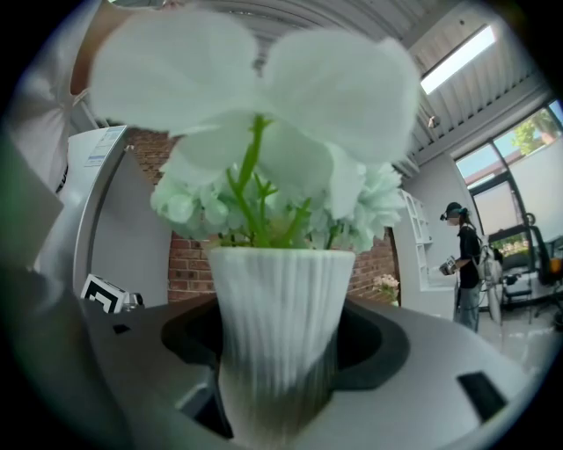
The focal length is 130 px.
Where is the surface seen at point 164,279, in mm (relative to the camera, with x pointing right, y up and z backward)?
(-590, -280, -504)

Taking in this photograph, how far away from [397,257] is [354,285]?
0.925 m

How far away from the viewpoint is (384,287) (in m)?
0.740

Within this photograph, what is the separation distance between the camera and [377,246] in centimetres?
125.1

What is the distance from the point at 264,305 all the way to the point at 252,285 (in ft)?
0.034

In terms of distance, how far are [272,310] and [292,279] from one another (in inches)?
0.66

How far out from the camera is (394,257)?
4.363ft

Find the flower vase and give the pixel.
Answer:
(282,325)

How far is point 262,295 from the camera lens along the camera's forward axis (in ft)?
0.166

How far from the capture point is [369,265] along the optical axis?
3.704 ft

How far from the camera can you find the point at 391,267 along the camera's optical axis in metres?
1.257

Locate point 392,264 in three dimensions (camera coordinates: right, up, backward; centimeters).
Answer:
(131.4, -49.0, -128.2)

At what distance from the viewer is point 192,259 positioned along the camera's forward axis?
0.654m

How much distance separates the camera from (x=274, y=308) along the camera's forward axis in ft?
0.166
